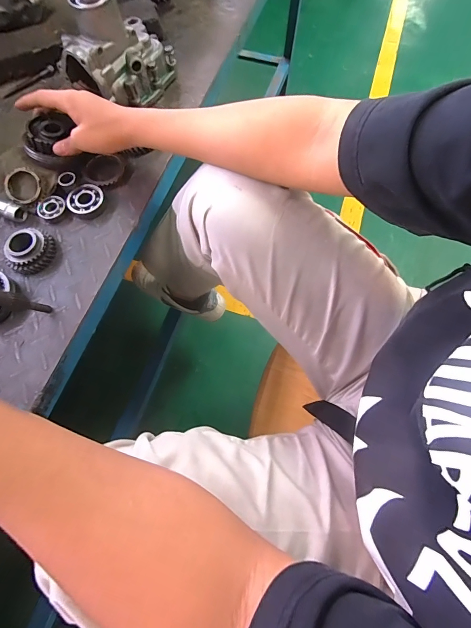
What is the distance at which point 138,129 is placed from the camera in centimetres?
37.5

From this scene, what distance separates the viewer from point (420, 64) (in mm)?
1659

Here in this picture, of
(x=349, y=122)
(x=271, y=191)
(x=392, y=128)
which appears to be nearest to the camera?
(x=392, y=128)

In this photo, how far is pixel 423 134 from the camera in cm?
24.3

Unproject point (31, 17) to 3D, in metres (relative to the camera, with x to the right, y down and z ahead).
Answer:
(-0.401, -0.582, 0.583)

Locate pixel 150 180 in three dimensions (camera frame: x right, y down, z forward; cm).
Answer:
(-12.8, -20.3, 47.1)

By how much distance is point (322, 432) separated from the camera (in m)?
0.45

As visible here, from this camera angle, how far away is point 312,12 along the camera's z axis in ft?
5.29

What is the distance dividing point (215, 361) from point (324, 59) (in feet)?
5.34

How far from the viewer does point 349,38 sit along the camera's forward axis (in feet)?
5.24

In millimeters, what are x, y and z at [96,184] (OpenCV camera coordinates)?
(-204, -191, 458)

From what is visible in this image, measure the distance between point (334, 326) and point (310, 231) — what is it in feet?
0.43

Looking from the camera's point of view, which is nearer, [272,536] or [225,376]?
[272,536]

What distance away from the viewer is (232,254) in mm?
401

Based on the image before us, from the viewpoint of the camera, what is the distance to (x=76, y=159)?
45.9 cm

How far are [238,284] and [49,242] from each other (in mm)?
262

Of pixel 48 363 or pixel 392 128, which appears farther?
pixel 48 363

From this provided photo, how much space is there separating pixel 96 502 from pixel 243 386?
79.8 centimetres

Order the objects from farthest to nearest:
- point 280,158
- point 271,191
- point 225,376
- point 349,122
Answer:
point 225,376 → point 271,191 → point 280,158 → point 349,122

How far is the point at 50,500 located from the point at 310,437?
329 millimetres

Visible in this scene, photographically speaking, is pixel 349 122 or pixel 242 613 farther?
pixel 349 122

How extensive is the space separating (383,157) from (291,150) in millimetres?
101

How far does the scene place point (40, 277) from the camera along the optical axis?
42.4 cm
